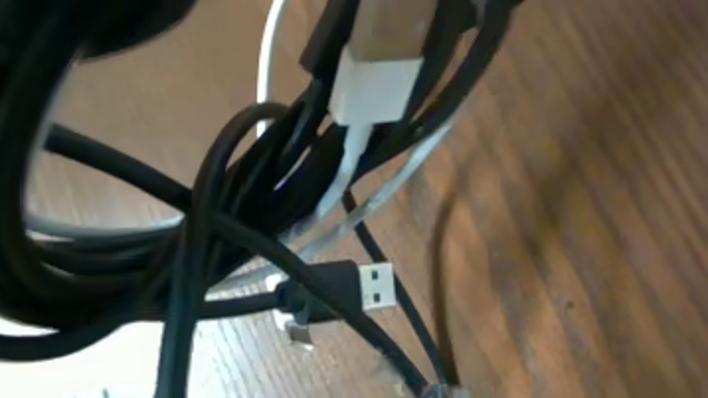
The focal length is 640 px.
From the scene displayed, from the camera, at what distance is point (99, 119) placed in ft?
0.93

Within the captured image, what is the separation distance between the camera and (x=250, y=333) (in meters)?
0.26

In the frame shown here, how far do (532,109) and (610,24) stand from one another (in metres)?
0.04

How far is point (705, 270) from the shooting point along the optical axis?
0.25 meters

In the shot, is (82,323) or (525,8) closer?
(82,323)

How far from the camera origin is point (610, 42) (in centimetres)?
26.9

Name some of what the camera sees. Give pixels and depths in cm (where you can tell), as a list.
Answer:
- white plug [380,52]: 10.2 cm
- silver-tipped plug [372,286]

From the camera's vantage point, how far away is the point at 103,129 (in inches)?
11.07

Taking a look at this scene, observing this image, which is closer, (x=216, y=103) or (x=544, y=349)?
(x=544, y=349)

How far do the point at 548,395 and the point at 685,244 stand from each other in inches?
2.84

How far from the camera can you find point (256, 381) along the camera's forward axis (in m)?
0.25

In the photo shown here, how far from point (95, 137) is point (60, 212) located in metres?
0.04

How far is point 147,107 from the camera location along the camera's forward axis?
282 millimetres

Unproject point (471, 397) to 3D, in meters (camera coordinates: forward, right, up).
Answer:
(0.247, 0.043, -0.074)

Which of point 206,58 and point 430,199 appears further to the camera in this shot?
point 206,58

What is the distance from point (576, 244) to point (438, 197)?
0.05 metres

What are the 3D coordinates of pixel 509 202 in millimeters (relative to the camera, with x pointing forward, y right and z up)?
(260, 58, -2)

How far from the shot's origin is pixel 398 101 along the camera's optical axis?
11.2 cm
